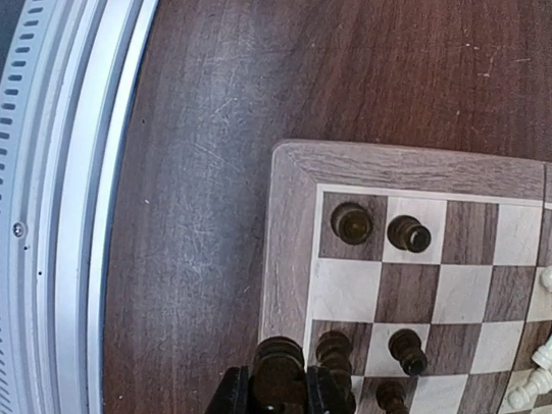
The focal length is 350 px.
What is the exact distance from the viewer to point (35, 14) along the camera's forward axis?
0.190 m

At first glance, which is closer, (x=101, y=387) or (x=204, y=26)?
(x=204, y=26)

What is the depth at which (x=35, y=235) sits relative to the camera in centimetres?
19.8

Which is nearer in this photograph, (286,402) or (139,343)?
(286,402)

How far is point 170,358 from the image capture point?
0.195m

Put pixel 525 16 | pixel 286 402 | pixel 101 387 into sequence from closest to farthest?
1. pixel 286 402
2. pixel 525 16
3. pixel 101 387

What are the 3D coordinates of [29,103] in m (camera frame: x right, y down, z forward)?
(-0.174, -0.072, 0.193)

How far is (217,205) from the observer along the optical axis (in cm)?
18.6

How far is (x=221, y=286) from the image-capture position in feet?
0.619

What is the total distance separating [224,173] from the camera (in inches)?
7.27

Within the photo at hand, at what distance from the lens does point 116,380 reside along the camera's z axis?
201mm

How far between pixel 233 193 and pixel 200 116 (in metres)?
0.046

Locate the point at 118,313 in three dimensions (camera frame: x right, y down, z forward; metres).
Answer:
(-0.099, 0.068, 0.197)

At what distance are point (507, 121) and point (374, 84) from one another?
83mm

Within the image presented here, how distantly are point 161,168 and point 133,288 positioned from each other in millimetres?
75

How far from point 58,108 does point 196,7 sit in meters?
0.111

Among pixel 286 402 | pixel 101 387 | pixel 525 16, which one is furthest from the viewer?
pixel 101 387

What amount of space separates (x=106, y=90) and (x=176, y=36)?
0.179ft

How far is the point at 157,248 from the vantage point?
7.53 inches

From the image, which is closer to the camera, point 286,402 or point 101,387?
point 286,402

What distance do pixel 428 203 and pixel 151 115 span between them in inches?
6.13

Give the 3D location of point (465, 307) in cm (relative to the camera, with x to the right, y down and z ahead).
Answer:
(9.5, 5.1, 15.1)

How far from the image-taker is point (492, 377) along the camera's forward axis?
15.1 cm
